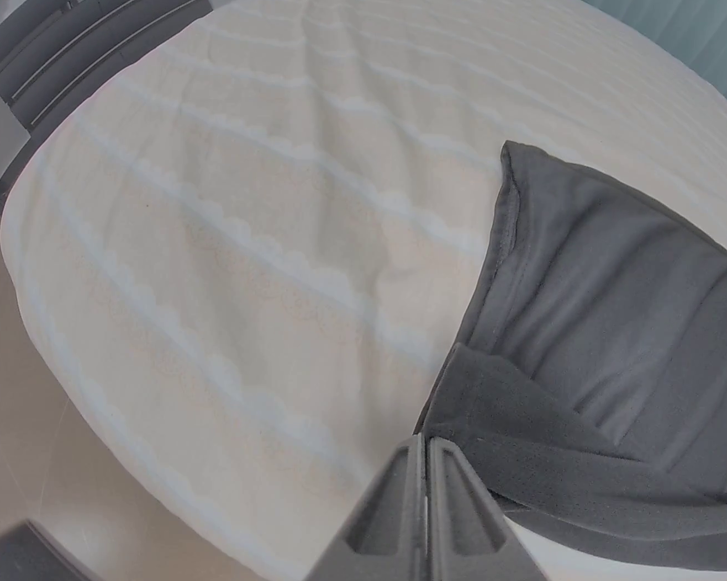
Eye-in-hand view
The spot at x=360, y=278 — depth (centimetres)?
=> It's about 17 centimetres away.
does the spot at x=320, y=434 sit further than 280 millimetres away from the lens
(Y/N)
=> N
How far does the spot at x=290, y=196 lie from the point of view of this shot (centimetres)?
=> I'd say 20 centimetres.
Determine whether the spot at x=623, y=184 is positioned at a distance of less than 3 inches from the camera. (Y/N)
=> N
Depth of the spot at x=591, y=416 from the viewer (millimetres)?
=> I'd say 126 millimetres.
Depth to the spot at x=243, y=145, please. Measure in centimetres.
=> That's 22 centimetres.
